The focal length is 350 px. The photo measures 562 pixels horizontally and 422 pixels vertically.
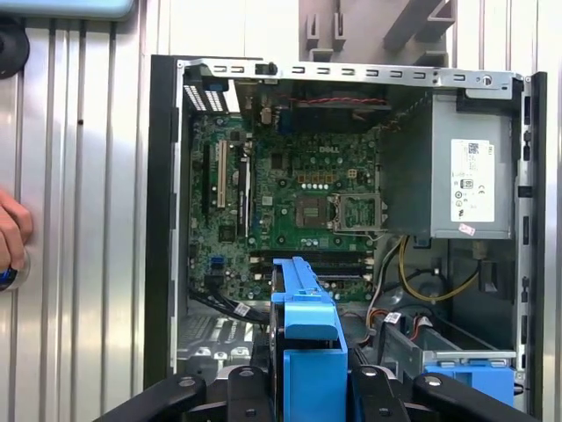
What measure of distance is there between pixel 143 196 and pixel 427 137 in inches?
14.09

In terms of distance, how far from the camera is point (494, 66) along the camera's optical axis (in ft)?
1.623

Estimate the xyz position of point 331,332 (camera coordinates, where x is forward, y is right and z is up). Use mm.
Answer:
(118, 18, -39)

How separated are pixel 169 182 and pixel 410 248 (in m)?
0.336

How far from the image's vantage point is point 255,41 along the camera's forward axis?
18.89 inches

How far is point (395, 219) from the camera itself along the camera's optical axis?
16.26 inches

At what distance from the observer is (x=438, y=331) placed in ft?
1.297

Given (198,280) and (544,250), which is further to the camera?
(198,280)

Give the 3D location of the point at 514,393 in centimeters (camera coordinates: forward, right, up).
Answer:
(31.8, 21.7, -16.4)

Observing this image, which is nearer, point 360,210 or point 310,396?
point 310,396

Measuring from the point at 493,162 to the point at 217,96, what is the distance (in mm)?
295

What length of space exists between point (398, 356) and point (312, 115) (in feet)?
0.885

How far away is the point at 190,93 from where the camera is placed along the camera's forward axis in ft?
1.264

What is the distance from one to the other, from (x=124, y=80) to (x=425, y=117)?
15.36 inches

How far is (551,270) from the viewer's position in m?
0.316

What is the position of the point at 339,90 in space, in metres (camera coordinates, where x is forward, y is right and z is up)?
(0.320, 0.055, 0.116)

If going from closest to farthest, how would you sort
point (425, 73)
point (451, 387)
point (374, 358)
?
point (451, 387) → point (425, 73) → point (374, 358)

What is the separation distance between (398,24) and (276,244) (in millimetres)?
321

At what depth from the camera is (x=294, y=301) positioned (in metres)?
0.130

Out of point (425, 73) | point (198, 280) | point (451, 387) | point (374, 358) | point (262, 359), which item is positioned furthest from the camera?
point (198, 280)

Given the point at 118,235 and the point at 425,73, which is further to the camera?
the point at 118,235

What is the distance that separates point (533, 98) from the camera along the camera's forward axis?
32.1 centimetres

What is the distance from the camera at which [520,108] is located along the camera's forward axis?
0.319 m
